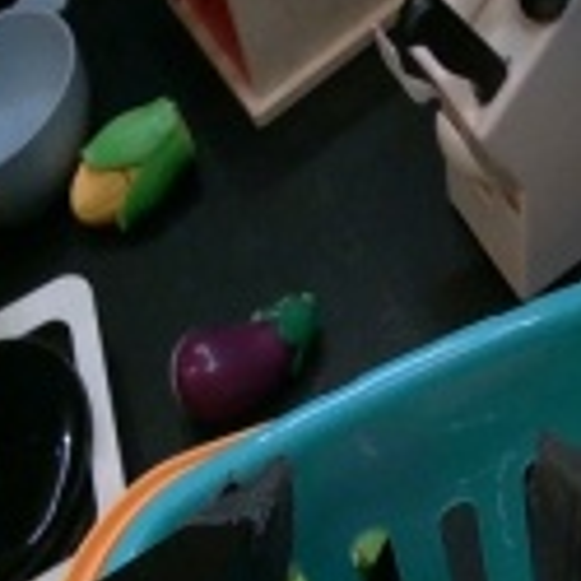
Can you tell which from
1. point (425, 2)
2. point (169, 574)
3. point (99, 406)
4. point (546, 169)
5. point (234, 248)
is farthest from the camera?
point (234, 248)

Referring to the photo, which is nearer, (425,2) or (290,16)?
(425,2)

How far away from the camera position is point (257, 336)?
376 millimetres

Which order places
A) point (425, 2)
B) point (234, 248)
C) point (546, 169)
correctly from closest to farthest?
1. point (425, 2)
2. point (546, 169)
3. point (234, 248)

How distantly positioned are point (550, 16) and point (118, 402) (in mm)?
264

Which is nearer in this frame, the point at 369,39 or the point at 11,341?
the point at 11,341

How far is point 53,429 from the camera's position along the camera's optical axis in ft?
1.192

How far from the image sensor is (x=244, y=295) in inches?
16.78

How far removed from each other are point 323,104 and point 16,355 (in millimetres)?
223

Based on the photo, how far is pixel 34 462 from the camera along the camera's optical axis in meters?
0.355

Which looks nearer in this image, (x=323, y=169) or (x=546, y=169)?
(x=546, y=169)

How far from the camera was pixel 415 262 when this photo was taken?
0.404 metres

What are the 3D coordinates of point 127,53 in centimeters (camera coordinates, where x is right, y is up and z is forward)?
(-11.8, 13.0, 57.3)

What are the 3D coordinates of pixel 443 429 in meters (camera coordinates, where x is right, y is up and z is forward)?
(0.050, -0.034, 0.231)

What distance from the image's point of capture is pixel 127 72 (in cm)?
56.2

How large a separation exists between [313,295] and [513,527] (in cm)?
18.1

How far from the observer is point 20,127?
0.536 metres

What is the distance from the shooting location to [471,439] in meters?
0.234

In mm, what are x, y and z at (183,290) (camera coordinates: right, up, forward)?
(-61, -1, 439)

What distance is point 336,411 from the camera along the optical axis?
0.221 m

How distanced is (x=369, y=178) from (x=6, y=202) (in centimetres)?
21.8

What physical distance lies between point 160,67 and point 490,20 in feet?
1.004

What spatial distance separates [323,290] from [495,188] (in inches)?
4.42
